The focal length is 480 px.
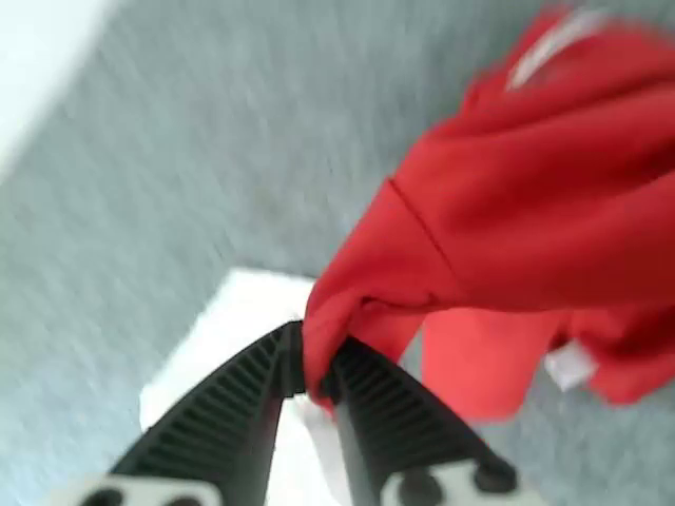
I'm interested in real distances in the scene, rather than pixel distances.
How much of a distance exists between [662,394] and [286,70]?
0.27m

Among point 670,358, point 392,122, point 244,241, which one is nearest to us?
point 670,358

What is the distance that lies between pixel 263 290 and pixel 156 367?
0.11m

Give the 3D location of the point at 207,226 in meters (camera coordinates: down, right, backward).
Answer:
(-0.019, -0.088, -0.327)

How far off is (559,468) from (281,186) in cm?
21.7

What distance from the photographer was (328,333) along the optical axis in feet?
0.40

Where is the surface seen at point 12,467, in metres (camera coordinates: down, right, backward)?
(0.191, -0.289, -0.423)

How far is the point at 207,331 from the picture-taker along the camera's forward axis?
0.30 meters

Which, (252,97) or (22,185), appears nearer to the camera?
(252,97)

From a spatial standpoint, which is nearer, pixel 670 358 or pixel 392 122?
pixel 670 358

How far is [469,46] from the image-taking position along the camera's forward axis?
254 millimetres

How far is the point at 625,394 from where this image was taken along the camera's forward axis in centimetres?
19.7

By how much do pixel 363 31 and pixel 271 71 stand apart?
0.07 meters

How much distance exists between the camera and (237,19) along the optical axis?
321mm

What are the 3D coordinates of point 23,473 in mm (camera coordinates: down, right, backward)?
(193, -273, -415)

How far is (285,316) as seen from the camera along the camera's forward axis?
0.939 ft

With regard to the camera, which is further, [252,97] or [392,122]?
[252,97]

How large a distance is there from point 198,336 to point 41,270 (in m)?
0.19

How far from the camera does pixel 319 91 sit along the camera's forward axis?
292 mm

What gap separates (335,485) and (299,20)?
268 millimetres

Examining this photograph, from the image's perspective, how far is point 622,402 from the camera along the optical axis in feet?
0.67

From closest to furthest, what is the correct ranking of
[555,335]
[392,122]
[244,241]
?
[555,335], [392,122], [244,241]

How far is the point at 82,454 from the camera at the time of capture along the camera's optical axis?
1.243 ft
